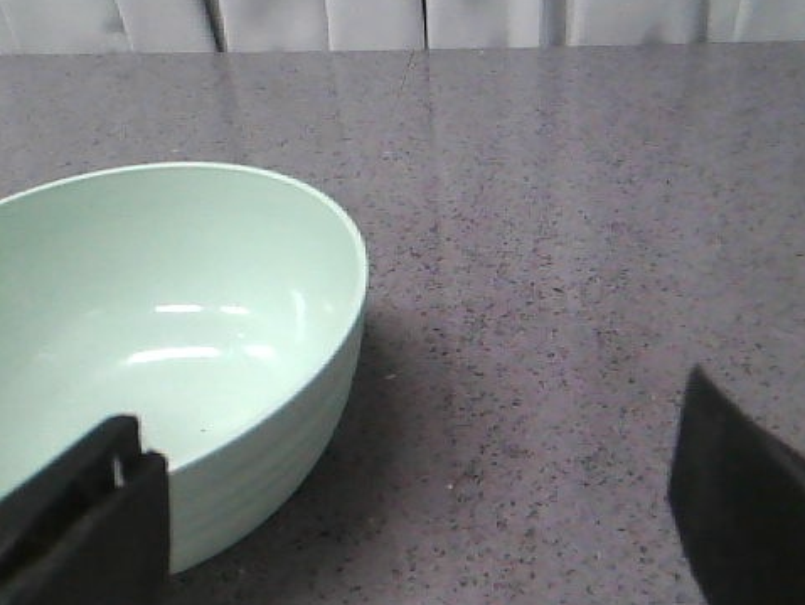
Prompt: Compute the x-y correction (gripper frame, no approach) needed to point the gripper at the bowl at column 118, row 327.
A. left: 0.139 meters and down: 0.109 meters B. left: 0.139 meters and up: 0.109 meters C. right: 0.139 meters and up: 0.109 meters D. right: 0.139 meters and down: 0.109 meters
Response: A

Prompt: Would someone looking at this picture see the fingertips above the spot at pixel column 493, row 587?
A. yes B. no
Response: A

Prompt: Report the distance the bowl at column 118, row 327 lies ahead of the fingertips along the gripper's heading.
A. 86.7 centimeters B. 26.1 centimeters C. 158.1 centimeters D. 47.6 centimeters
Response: B

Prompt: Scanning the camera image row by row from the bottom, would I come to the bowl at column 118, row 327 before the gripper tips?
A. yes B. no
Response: B

